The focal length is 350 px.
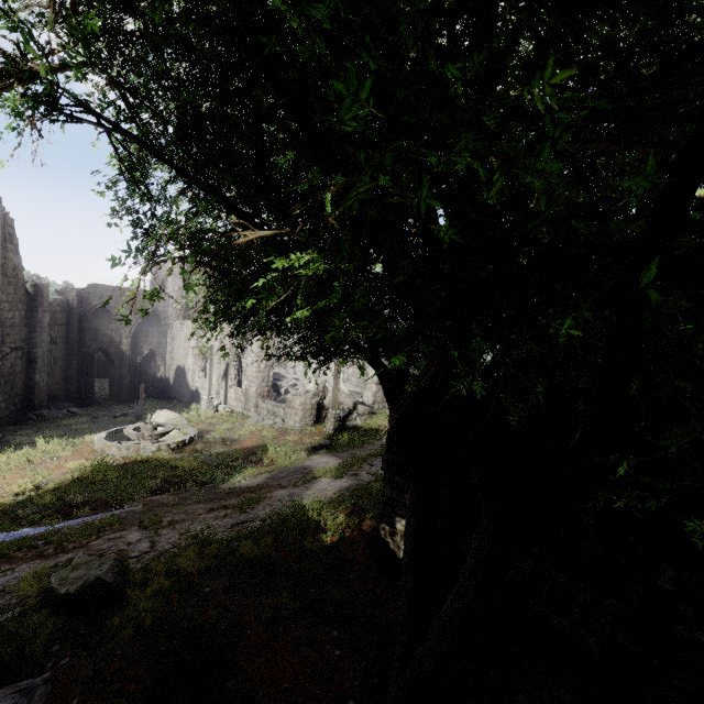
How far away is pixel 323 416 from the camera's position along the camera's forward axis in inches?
869

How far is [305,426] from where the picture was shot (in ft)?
67.4

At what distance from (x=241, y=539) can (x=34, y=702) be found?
16.8ft

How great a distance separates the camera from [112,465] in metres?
13.3

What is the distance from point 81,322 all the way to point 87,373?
13.5ft

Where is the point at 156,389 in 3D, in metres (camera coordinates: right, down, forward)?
(-18.56, 3.61, 33.47)

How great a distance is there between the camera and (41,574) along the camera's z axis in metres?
7.67

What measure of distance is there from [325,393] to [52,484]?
17.8 m

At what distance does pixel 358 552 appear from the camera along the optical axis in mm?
9234

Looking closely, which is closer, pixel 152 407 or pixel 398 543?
pixel 398 543

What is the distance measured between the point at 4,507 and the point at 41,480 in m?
1.82

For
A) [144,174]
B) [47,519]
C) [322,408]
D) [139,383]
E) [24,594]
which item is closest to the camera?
[144,174]

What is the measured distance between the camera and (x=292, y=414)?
67.7 feet

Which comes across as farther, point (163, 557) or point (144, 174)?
point (163, 557)

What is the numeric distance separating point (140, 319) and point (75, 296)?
5.12m

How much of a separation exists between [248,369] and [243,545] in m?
16.0

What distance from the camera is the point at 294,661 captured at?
611 centimetres

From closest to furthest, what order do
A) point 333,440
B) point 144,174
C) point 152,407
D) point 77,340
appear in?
1. point 144,174
2. point 333,440
3. point 152,407
4. point 77,340

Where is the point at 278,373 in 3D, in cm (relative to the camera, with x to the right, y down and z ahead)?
(-739, 217, 3556)

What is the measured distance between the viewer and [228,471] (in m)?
13.8

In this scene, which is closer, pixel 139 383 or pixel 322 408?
pixel 322 408

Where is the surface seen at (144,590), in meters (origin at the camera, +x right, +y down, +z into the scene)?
(-4.42, 5.08, 7.51)

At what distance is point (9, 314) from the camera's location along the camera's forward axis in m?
20.3
